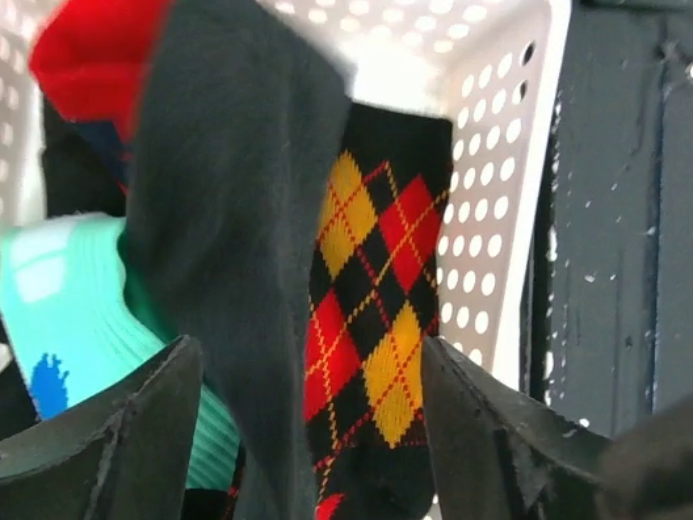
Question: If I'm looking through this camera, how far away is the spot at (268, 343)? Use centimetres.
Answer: Approximately 17.8 centimetres

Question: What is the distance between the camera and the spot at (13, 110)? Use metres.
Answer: Approximately 0.225 metres

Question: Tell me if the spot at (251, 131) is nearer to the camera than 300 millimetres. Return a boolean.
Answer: True

